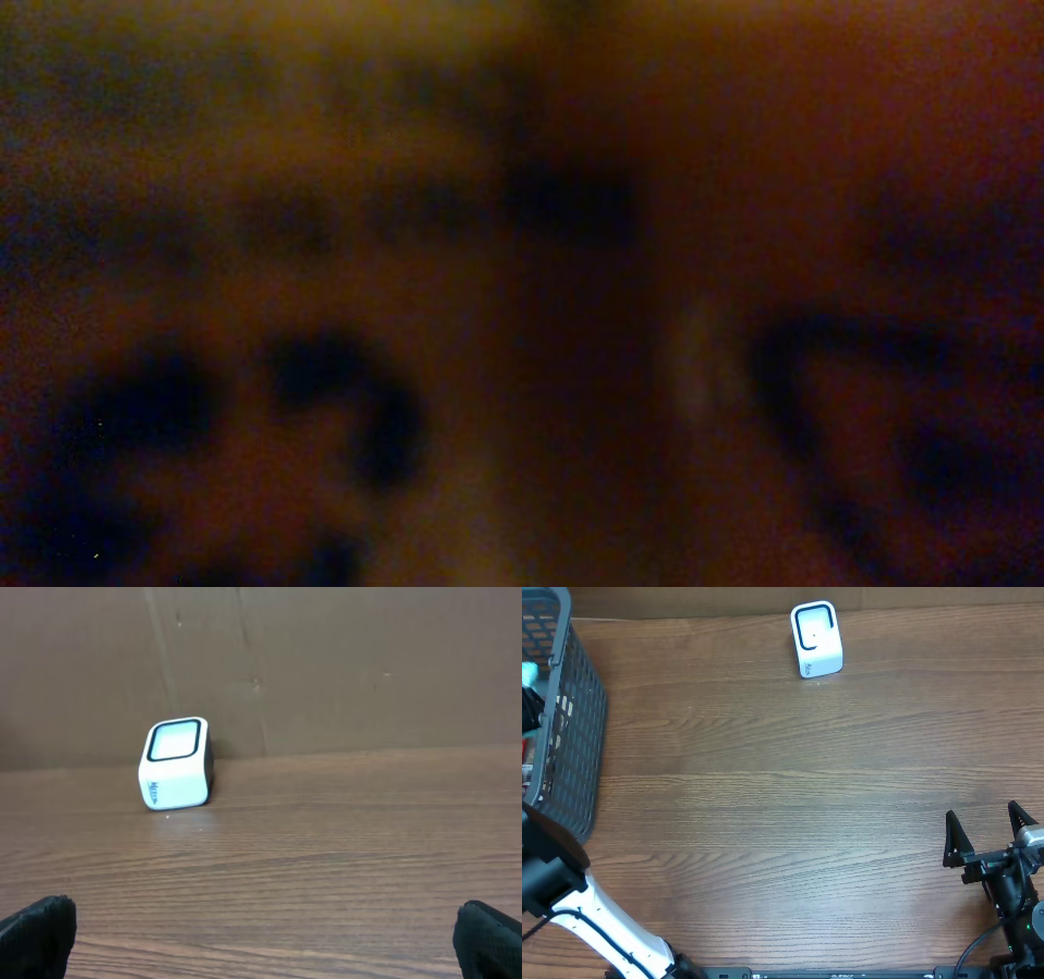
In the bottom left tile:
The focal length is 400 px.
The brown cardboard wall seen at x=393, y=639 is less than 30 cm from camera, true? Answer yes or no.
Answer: no
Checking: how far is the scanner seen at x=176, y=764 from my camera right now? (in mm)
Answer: Roughly 521 mm from the viewpoint.
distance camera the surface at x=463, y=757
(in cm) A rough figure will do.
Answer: About 54 cm from the camera.
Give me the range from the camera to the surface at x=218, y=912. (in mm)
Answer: 357 mm from the camera.
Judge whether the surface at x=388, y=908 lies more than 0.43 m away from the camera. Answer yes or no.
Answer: no
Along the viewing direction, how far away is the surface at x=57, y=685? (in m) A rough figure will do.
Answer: It's 0.69 m away.
